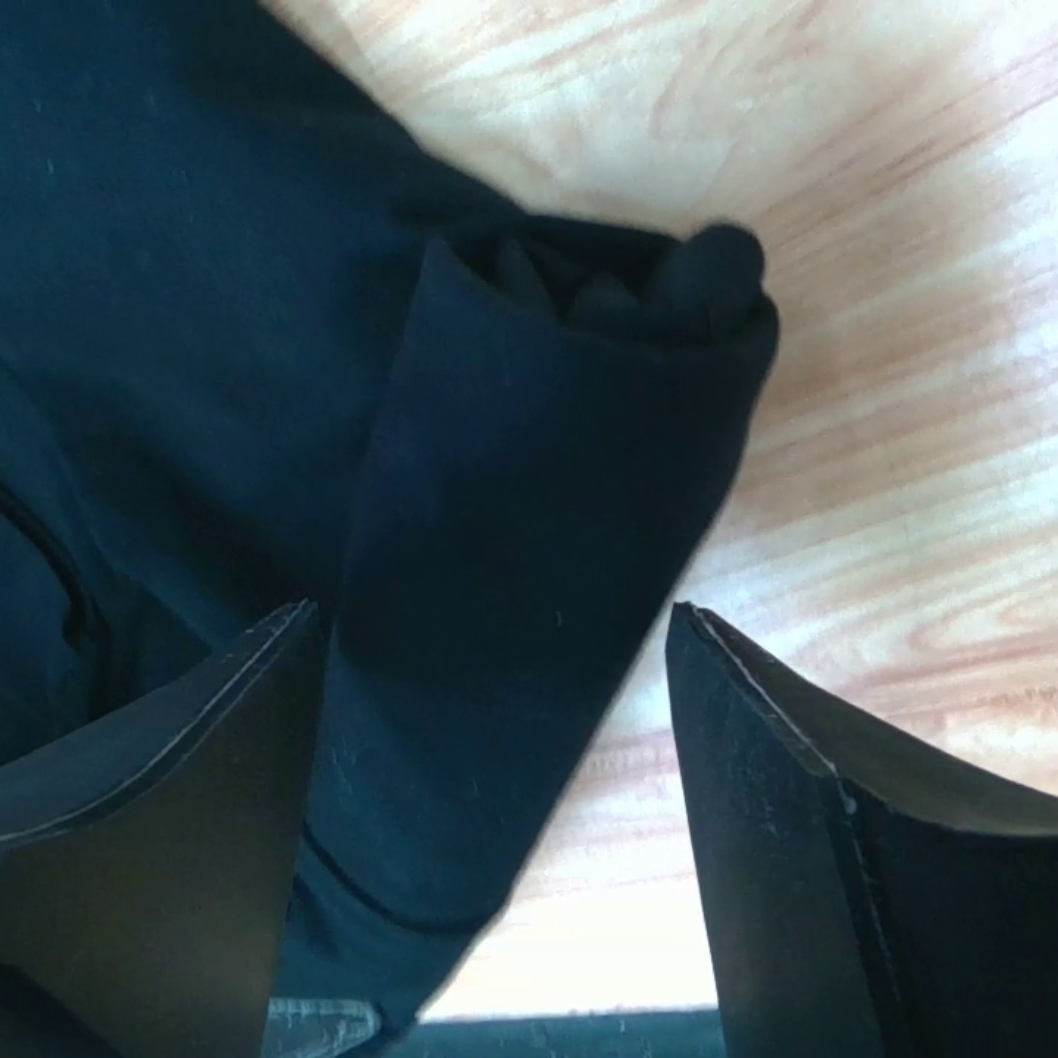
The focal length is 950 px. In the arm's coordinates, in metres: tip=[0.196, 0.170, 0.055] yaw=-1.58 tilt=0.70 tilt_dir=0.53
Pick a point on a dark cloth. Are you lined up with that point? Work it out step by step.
Dark cloth: at (80, 362)
Going straight down, the gripper lands at: (533, 596)
Offset right in the image ≈ -0.117 m
Offset up in the image ≈ 0.033 m
Image right, in the arm's axes = (cos(yaw), sin(yaw)) = (cos(-1.58), sin(-1.58)) = (-0.009, -1.000)
Image up, in the arm's axes = (-sin(yaw), cos(yaw)) = (1.000, -0.009)
Move = offset right × image right + offset up × image up = -0.117 × (-0.009, -1.000) + 0.033 × (1.000, -0.009) = (0.034, 0.117) m
Target = tip + move = (0.196, 0.170) + (0.034, 0.117) = (0.230, 0.287) m
Length of the move = √(0.034² + 0.117²) = 0.122 m
Lined up (within 0.02 m)? 0.122 ≥ 0.02, so no
